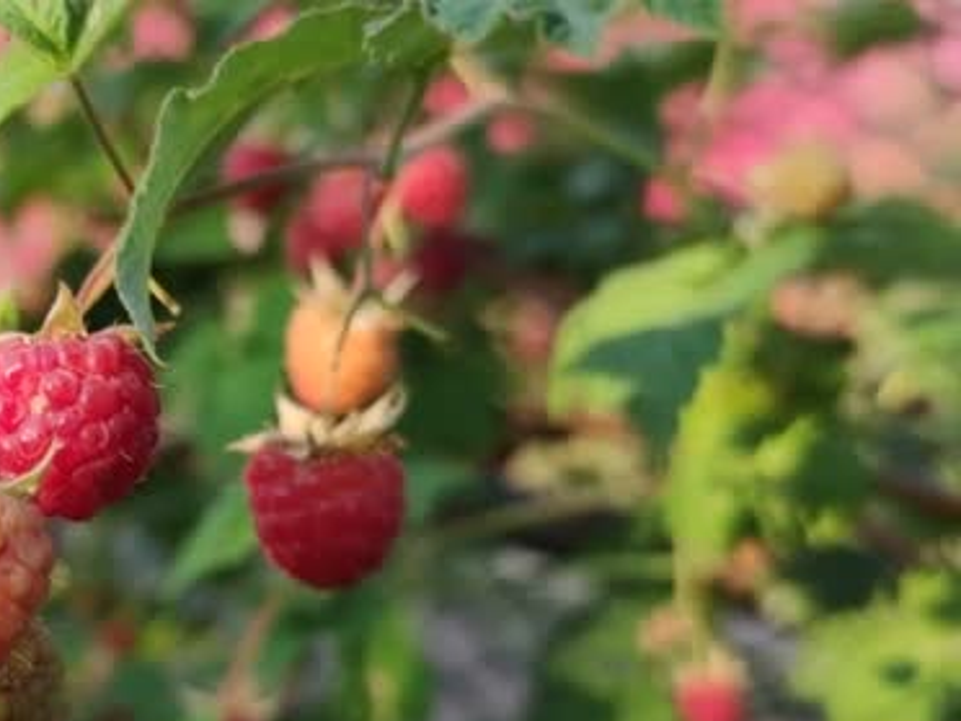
Operator: Camera-to-thin twig at pixel (339, 158) range? (in cm) Just the number.
Robot: 33.4
Operator: The green leaf at pixel (662, 329) closer than 20cm to the lens?
Robot: no
Operator: Need depth of the point at (944, 608) from the camera. (in cm) Just the number.
Robot: 45.2
Operator: Tell me how far into the scene the point at (776, 226) sits, measured from the camera. (in cm) Just the number.
Robot: 40.6
